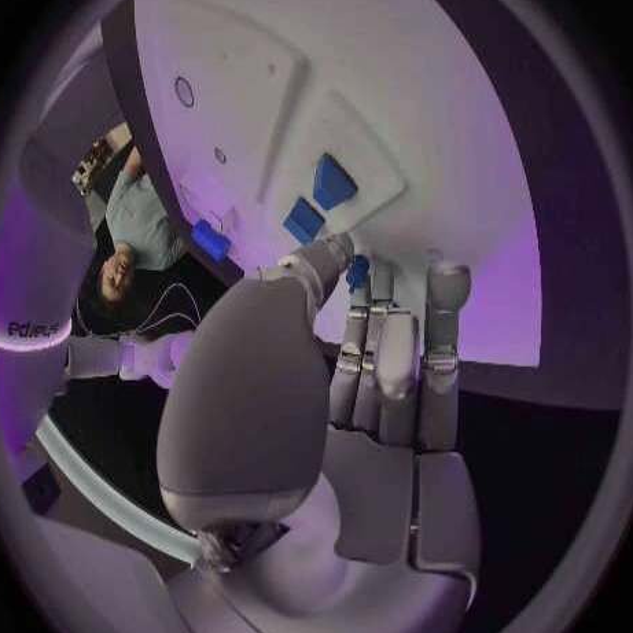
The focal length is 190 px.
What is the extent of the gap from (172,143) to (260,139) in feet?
0.48

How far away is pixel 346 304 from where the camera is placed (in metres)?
0.22

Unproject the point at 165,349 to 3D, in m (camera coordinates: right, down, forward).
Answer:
(-0.340, 0.058, 0.332)

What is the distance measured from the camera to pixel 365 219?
0.11m

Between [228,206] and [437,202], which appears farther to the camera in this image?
[228,206]

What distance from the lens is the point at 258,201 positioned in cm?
14.5

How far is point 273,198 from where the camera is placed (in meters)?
0.14

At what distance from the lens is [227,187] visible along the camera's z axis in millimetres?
148

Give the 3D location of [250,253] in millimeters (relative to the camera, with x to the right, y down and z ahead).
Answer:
(-94, -73, 249)

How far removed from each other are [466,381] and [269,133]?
308 millimetres

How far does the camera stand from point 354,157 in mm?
76

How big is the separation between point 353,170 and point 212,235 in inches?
9.46

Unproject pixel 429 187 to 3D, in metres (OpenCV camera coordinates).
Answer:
(0.054, -0.050, 0.071)

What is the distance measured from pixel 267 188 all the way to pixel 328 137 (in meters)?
0.07

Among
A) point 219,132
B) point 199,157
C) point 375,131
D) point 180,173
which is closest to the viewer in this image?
point 375,131

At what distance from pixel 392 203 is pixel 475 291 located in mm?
73

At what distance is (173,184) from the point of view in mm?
209

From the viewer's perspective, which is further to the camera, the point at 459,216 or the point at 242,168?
the point at 242,168

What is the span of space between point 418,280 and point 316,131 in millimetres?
102

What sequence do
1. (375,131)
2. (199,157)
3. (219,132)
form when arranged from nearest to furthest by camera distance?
(375,131) < (219,132) < (199,157)

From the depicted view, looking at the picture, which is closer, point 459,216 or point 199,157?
point 459,216

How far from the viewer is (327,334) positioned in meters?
0.35

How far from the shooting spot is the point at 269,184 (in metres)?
0.13
